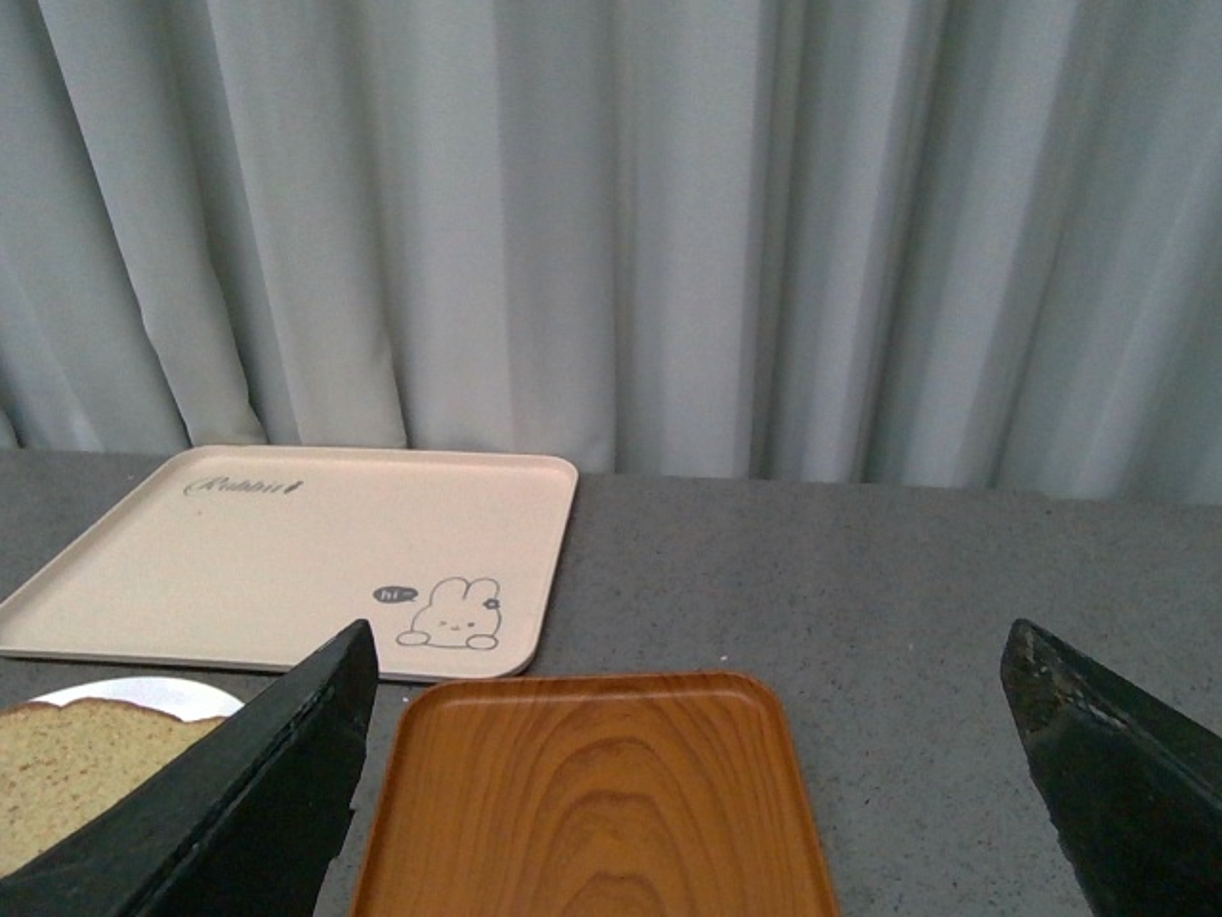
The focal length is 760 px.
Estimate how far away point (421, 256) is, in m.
0.603
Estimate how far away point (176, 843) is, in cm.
6.3
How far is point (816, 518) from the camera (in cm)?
62.6
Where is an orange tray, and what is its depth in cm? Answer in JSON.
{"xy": [608, 793], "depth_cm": 40.1}
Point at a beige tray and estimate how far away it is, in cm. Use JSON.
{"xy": [252, 549], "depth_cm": 59.3}
